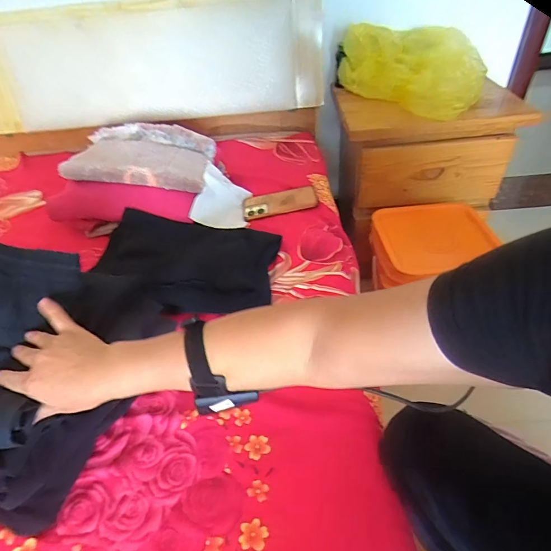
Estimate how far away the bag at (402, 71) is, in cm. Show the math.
Endpoints: (340, 58), (486, 77)
True size: about 36.3 cm
Apparent size = sqrt((486 - 340)^2 + (77 - 58)^2) = 147 px
Focal length: about 380 px
Depth = focal length * true size / apparent size = 380 * 36.3 / 147 = 93.8 cm
